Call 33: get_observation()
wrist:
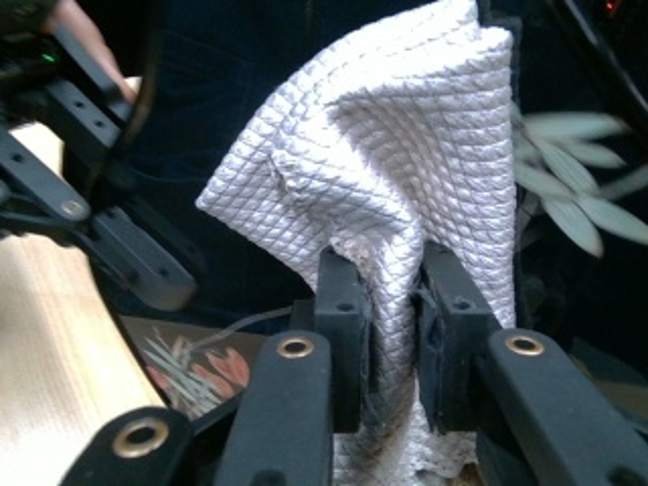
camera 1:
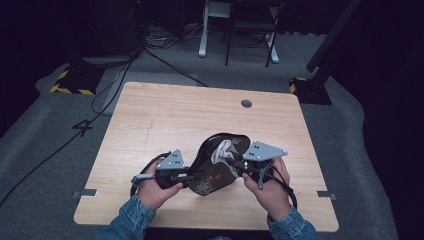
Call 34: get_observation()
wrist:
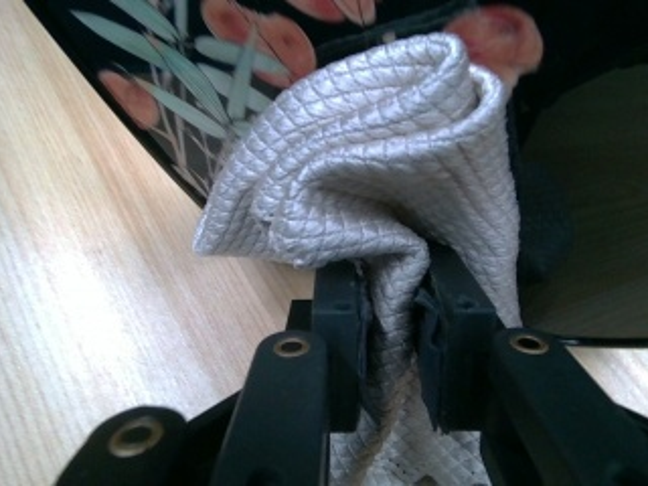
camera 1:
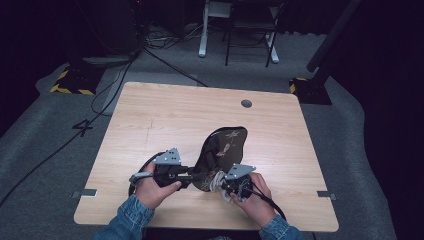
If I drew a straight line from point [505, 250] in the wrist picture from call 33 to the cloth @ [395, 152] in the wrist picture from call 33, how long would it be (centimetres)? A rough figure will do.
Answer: distance from point [505, 250] in the wrist picture from call 33 to the cloth @ [395, 152] in the wrist picture from call 33 is roughly 3 cm
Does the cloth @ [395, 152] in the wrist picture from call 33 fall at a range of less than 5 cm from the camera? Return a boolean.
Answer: False
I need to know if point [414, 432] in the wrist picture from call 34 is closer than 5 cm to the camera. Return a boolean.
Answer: False
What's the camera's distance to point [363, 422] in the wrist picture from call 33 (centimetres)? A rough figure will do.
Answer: Along the camera's viewing axis, point [363, 422] in the wrist picture from call 33 is 9 cm out.
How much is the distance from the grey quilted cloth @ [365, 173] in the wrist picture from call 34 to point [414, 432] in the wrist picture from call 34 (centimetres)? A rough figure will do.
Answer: The vector from the grey quilted cloth @ [365, 173] in the wrist picture from call 34 to point [414, 432] in the wrist picture from call 34 has a length of 6 cm.
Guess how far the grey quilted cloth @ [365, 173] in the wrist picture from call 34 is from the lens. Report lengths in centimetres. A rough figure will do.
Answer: The range from the camera to the grey quilted cloth @ [365, 173] in the wrist picture from call 34 is 8 cm.
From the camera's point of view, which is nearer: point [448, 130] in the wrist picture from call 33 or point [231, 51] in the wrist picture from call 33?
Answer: Comparing point [448, 130] in the wrist picture from call 33 with point [231, 51] in the wrist picture from call 33, the nearer to the camera is point [448, 130] in the wrist picture from call 33.
